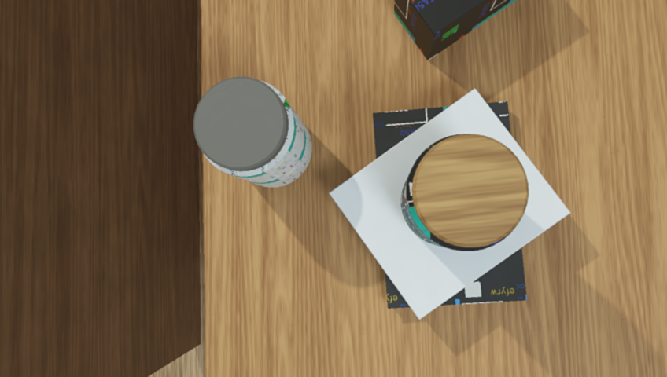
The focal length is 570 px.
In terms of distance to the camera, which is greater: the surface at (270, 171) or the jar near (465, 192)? Of the surface at (270, 171) and the jar near (465, 192), the more remote from the camera is the surface at (270, 171).
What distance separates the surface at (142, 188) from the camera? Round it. The camera sees the surface at (142, 188) at a depth of 112 cm.
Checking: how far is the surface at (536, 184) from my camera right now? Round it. Seen from the camera, the surface at (536, 184) lies at a depth of 51 cm.
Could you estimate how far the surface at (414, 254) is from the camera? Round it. The distance between the camera and the surface at (414, 254) comes out to 52 cm.
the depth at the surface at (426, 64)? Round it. In camera coordinates, the surface at (426, 64) has a depth of 59 cm.
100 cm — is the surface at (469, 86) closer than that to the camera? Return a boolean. true
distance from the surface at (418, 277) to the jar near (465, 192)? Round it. In the real scene, the surface at (418, 277) and the jar near (465, 192) are separated by 17 cm, point to point.
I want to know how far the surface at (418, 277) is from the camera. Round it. The distance between the lens and the surface at (418, 277) is 51 cm.
